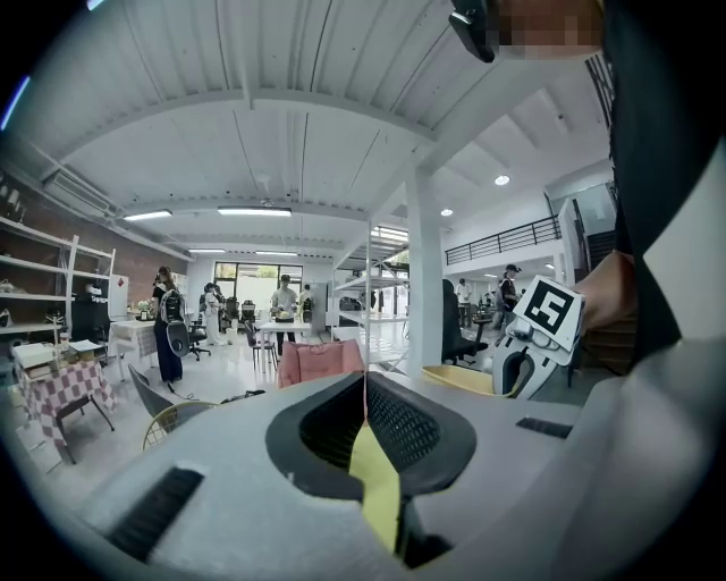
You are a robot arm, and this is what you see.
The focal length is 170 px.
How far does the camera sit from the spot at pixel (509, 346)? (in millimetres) 199 millimetres
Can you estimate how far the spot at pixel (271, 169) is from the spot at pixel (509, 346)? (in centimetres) 276.7 centimetres
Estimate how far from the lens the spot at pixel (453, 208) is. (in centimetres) 677.8 centimetres
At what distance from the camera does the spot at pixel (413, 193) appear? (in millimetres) 1671 millimetres
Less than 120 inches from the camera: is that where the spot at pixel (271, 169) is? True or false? True
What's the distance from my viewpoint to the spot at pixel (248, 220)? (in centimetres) 323.5 centimetres
